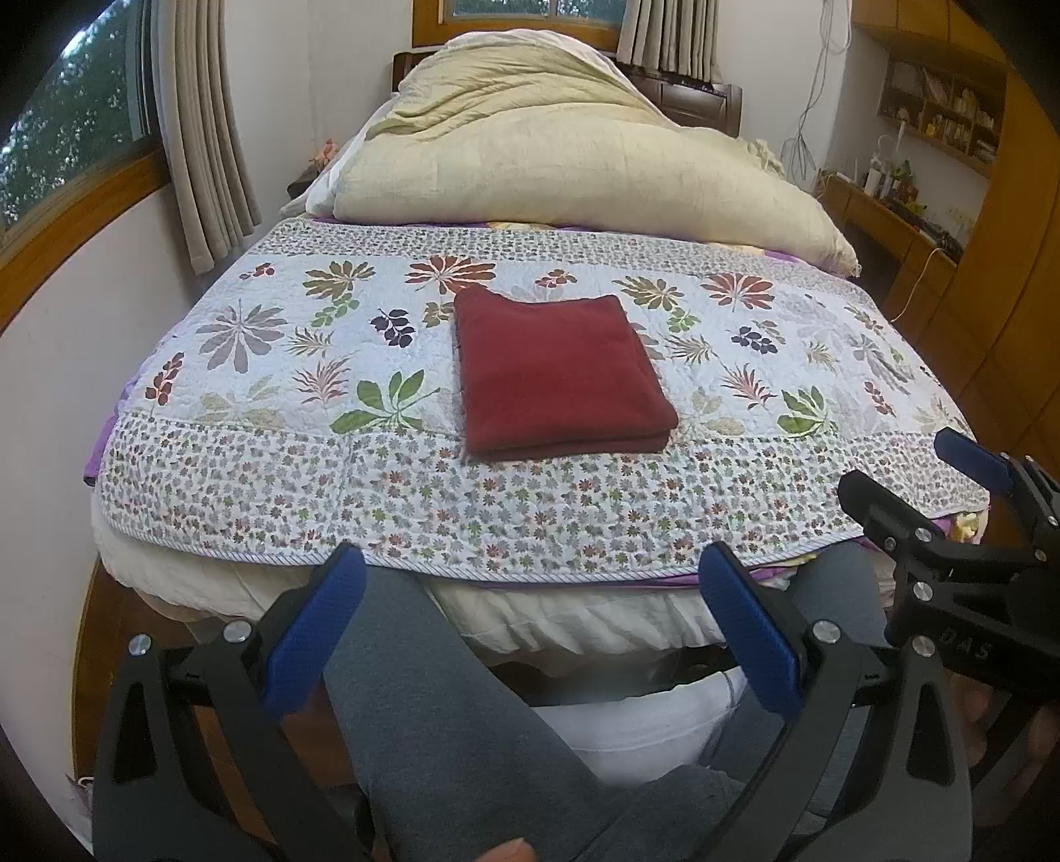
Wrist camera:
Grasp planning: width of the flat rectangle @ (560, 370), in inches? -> The flat rectangle @ (560, 370) has a width of 9.5 inches.
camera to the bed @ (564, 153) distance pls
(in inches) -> Relative to the camera, the bed @ (564, 153) sits at a depth of 30.7 inches.
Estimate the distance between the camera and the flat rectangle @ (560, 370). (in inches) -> The z-distance from the camera to the flat rectangle @ (560, 370) is 18.3 inches.
